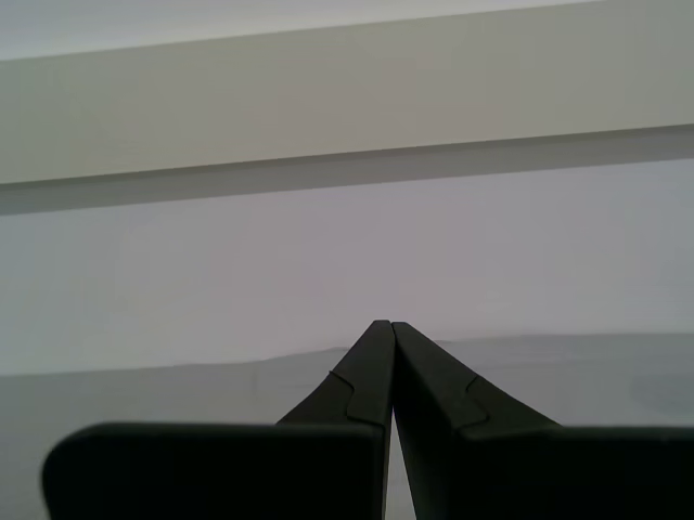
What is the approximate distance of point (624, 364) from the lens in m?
0.510

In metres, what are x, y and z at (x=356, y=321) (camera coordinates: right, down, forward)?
(0.003, 0.077, 0.546)

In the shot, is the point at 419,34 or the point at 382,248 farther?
the point at 382,248

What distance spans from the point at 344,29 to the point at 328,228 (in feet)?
0.699

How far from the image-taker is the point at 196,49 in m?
0.387

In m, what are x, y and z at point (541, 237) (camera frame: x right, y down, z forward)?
(0.221, -0.029, 0.492)

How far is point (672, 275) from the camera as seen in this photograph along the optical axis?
1.637ft

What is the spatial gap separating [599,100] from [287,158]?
1.052 ft

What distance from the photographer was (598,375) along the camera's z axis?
1.656 ft

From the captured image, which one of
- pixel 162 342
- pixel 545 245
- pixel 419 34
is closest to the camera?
pixel 419 34

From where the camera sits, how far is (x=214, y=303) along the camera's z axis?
0.548 m

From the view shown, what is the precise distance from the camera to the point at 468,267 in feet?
1.673

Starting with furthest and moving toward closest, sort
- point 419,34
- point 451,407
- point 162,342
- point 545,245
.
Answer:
point 162,342, point 545,245, point 419,34, point 451,407

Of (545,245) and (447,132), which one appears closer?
(447,132)

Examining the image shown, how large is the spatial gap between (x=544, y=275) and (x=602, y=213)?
94 millimetres

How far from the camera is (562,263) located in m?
0.503

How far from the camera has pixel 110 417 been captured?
0.522 metres

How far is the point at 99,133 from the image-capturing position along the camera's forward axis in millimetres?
431

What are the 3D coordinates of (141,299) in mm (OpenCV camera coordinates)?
(-281, 49, 552)

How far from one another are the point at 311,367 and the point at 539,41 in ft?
1.487

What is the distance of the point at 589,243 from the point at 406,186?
0.227 m

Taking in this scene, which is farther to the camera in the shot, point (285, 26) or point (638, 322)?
point (638, 322)

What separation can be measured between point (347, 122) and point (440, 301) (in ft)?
0.817
